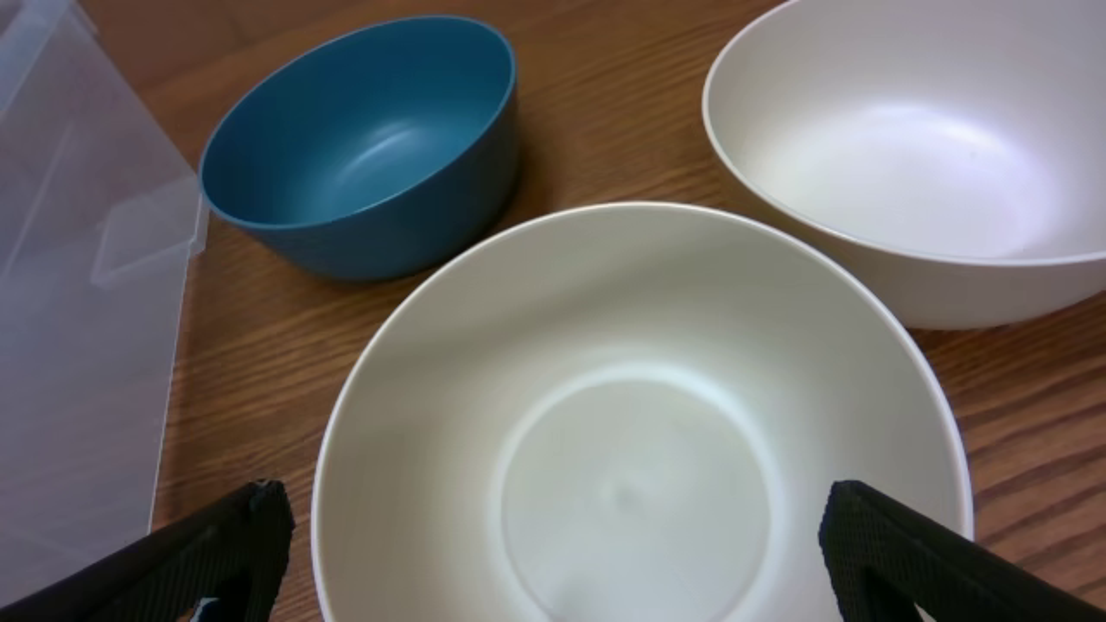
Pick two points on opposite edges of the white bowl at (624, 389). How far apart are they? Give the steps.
Real size ≈ 16.6 cm
Edges: (334, 412), (949, 412)
Apparent size = 949 - 334 = 615 px
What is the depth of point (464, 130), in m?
0.344
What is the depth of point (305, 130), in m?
0.334
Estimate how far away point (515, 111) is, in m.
0.268
